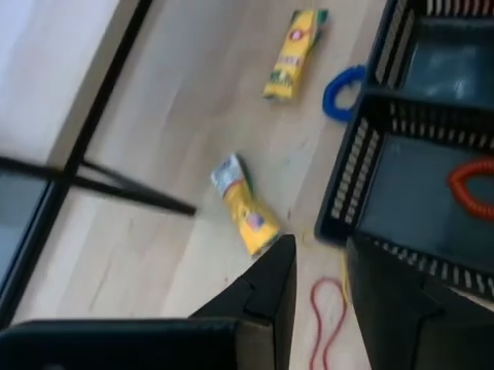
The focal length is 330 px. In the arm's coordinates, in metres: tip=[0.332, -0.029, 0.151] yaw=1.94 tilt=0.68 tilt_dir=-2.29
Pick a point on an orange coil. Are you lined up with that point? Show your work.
Orange coil: at (493, 189)
Spot straight below the gripper: (376, 260)
Offset right in the picture: about 0.085 m
Offset up in the picture: about 0.048 m
Picture right, in the arm's axes = (cos(yaw), sin(yaw)) = (cos(1.94), sin(1.94)) = (-0.361, 0.933)
Picture up, in the arm's axes = (-sin(yaw), cos(yaw)) = (-0.933, -0.361)
Move = offset right * picture right + offset up * picture up = 0.085 * (-0.361, 0.933) + 0.048 * (-0.933, -0.361) = (-0.075, 0.062) m
Goal = tip + move = (0.332, -0.029) + (-0.075, 0.062) = (0.257, 0.033) m
Length of the move = sqrt((-0.075)^2 + 0.062^2) = 0.097 m
Lined up (within 0.02 m)? 0.097 >= 0.02, so no
